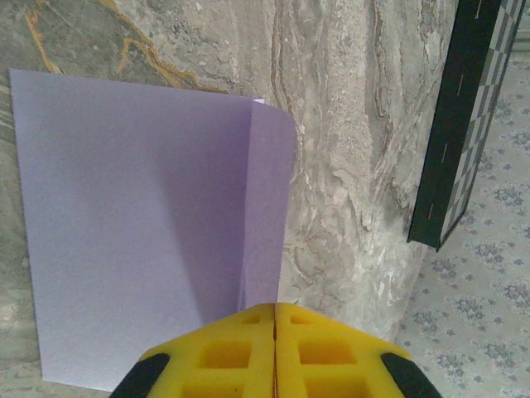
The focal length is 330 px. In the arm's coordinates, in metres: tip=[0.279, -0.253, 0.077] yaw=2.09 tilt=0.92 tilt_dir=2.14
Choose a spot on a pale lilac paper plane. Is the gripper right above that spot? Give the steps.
Pale lilac paper plane: at (155, 186)
Going straight down, the gripper lands at: (166, 261)
Gap right in the picture ≈ 0.000 m
Gap up in the picture ≈ 0.029 m
Picture right, in the arm's axes = (cos(yaw), sin(yaw)) = (cos(2.09), sin(2.09)) = (-0.496, 0.868)
Picture up, in the arm's axes = (-sin(yaw), cos(yaw)) = (-0.868, -0.496)
Move = gap right × picture right + gap up × picture up = 0.000 × (-0.496, 0.868) + 0.029 × (-0.868, -0.496) = (-0.025, -0.014) m
Goal = tip + move = (0.279, -0.253) + (-0.025, -0.014) = (0.254, -0.267) m
Distance to move = √((-0.025)² + (-0.014)²) = 0.029 m
Lined up (within 0.02 m)? 0.029 ≥ 0.02, so no
